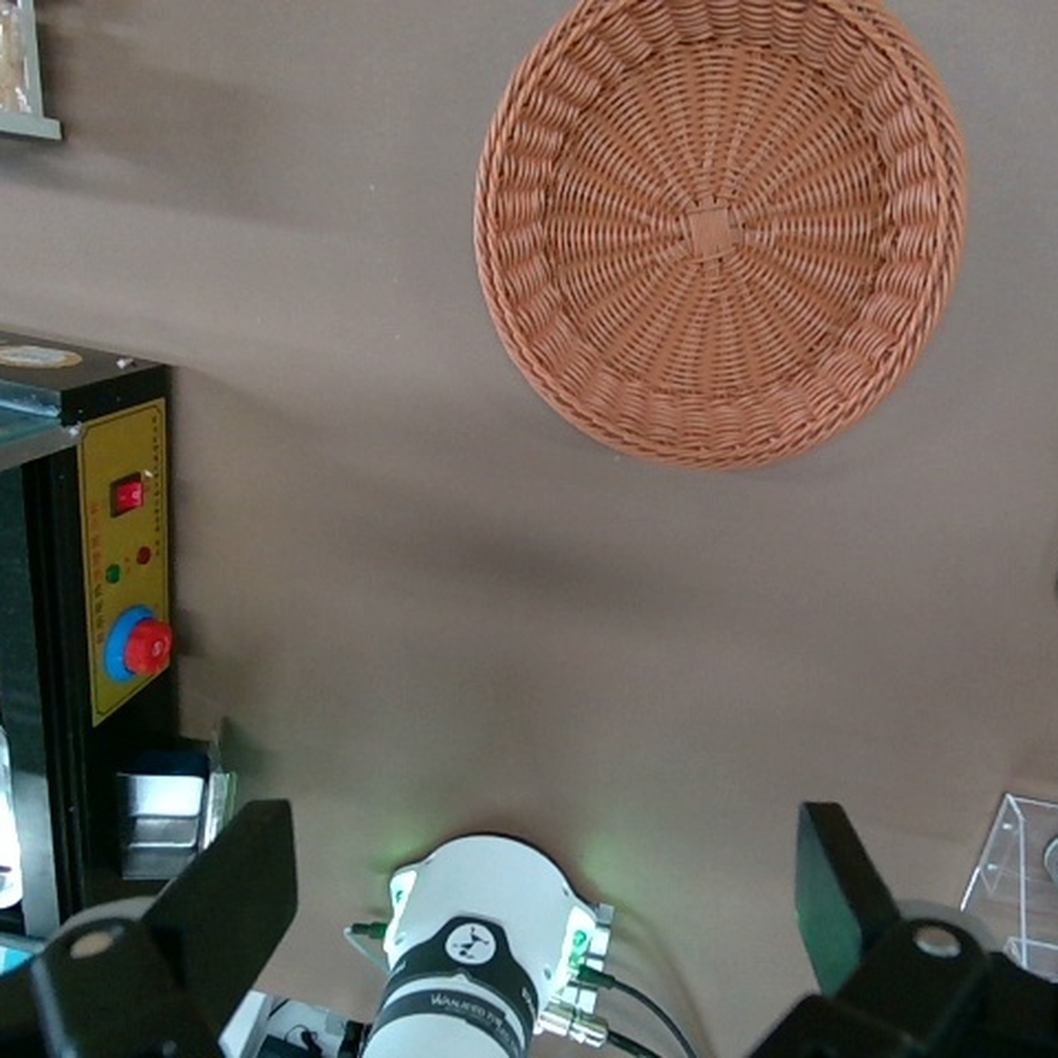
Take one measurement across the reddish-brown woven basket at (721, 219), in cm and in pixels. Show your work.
Physical size ≈ 29.0 cm
Opposite edges: (477, 233), (962, 233)
Apparent size = 962 - 477 = 485 px
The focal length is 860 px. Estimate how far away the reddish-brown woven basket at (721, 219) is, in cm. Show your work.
Depth = focal length * physical size / apparent size = 860 * 29.0 / 485 = 51.4 cm
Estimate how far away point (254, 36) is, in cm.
55.5
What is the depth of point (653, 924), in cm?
77.4
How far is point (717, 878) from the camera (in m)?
0.75
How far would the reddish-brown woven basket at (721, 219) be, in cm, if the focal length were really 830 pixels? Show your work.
Depth = focal length * physical size / apparent size = 830 * 29.0 / 485 = 49.6 cm
